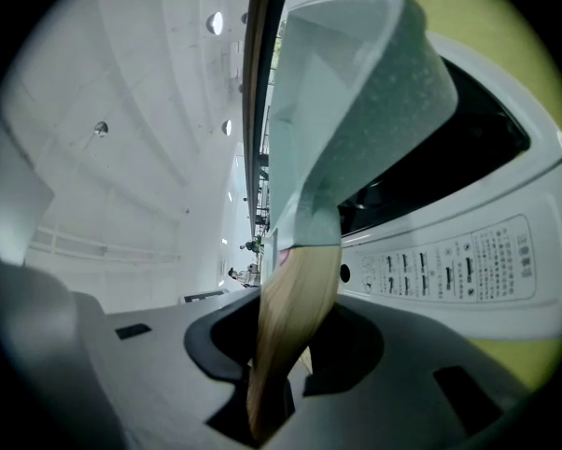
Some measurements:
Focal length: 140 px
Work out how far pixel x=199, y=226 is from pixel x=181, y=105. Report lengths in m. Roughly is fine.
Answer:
About 3.98 m apart.
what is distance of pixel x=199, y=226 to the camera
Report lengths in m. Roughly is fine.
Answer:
That's 4.62 m.
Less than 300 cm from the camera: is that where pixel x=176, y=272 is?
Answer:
no
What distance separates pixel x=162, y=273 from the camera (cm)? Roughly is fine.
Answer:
It's 338 cm away.
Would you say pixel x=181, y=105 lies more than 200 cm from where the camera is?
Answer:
yes
